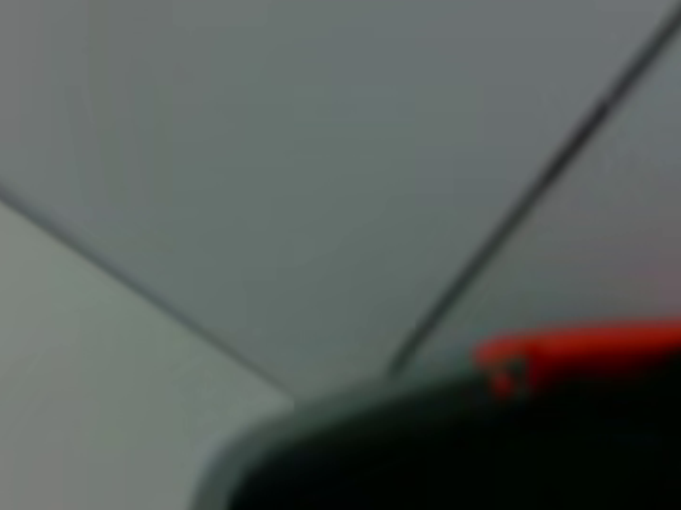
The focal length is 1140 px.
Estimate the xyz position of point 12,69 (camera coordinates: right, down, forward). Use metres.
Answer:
(-0.150, -0.085, 0.527)

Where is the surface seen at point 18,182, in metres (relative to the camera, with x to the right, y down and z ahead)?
(-0.162, -0.036, 0.577)

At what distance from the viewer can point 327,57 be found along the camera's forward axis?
17.54 inches

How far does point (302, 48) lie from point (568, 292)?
145 millimetres

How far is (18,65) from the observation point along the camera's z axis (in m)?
0.52

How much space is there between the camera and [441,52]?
16.60 inches

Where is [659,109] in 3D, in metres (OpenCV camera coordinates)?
(0.109, -0.050, 0.400)

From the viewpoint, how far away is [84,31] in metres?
0.49

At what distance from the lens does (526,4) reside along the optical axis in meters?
0.40

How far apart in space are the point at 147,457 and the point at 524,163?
0.718ft

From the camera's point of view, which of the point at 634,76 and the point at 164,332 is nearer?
the point at 634,76

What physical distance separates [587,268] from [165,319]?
22.5 centimetres

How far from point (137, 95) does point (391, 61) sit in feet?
0.42

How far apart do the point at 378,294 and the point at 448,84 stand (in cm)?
12.1

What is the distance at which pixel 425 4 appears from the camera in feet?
1.35

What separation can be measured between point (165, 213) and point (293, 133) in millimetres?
97

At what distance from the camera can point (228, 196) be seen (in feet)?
1.70

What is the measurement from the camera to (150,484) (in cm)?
51.2

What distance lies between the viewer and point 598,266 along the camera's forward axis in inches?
17.92

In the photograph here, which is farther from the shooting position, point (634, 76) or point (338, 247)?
point (338, 247)
